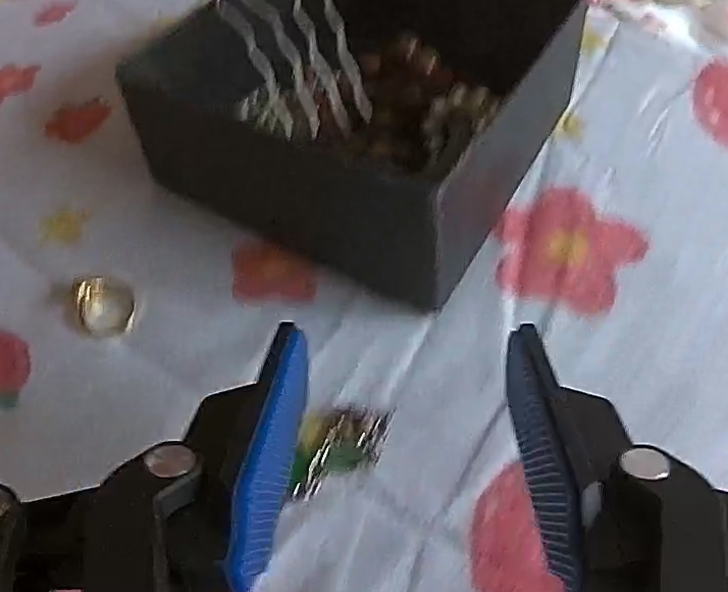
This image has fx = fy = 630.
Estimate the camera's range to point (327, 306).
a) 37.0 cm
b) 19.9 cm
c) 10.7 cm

b)

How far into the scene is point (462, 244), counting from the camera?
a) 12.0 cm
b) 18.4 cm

b)

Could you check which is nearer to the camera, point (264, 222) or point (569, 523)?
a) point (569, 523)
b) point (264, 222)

a)

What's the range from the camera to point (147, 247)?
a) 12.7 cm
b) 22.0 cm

b)

